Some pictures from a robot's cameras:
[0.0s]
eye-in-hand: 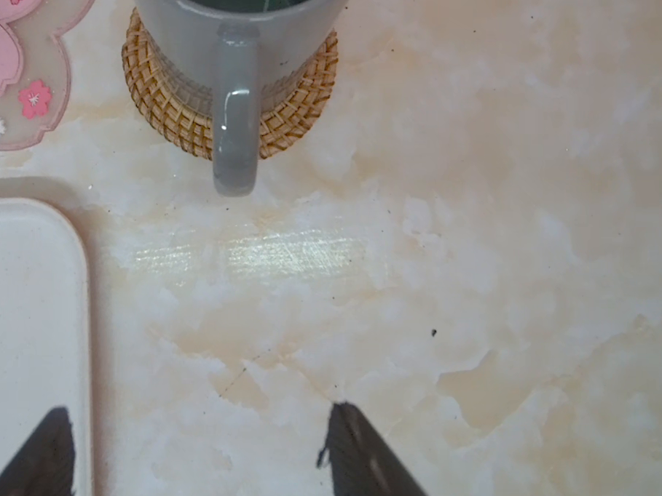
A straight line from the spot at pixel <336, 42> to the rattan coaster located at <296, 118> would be 4.3 cm long.
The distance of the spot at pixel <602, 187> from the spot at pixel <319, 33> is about 18.6 cm.
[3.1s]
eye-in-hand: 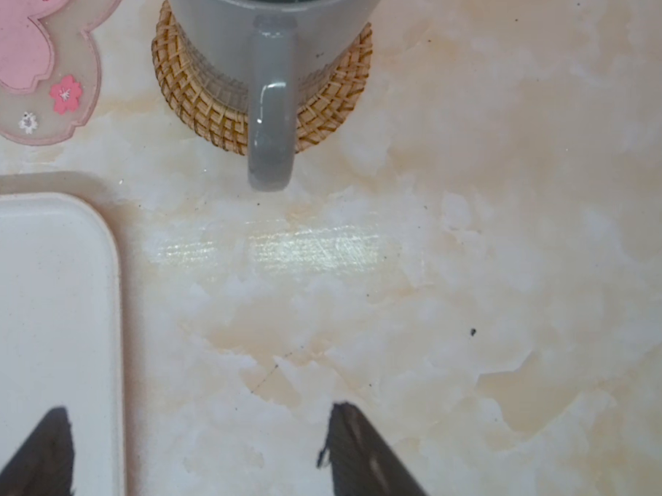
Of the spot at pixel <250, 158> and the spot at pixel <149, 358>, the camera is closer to the spot at pixel <250, 158>.
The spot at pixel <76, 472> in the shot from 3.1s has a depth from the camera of 21.7 cm.
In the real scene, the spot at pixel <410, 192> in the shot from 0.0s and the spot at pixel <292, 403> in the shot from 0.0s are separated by 10.8 cm, point to point.
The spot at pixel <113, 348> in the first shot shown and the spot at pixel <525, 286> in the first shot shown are 19.4 cm apart.
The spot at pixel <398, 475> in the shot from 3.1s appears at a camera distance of 8.5 cm.
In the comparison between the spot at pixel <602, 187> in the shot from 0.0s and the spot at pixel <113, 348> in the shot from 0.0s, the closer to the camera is the spot at pixel <113, 348> in the shot from 0.0s.
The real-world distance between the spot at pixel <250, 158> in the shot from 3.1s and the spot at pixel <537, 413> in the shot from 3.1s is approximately 18.3 cm.
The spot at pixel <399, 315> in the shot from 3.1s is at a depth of 24.7 cm.
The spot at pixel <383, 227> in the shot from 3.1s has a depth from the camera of 24.6 cm.
